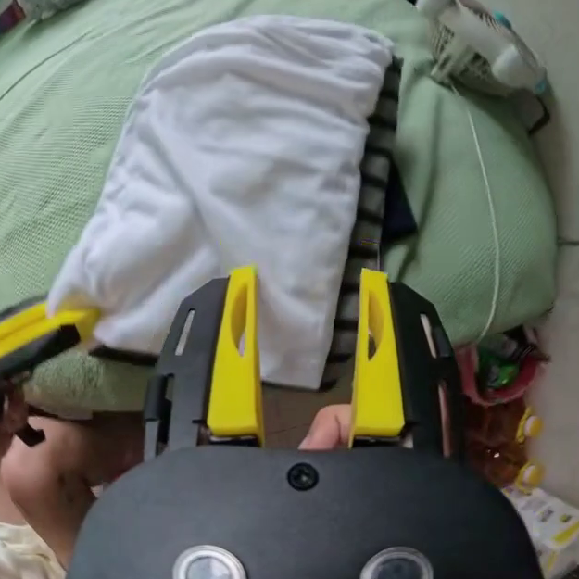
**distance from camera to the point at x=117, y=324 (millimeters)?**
Roughly 197 millimeters

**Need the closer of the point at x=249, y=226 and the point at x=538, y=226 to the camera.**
The point at x=249, y=226

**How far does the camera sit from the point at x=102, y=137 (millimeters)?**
Roughly 244 millimeters

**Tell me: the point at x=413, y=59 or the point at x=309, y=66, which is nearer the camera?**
The point at x=309, y=66

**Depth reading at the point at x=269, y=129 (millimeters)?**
Roughly 175 millimeters

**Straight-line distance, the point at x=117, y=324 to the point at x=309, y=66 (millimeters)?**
Roughly 278 millimeters

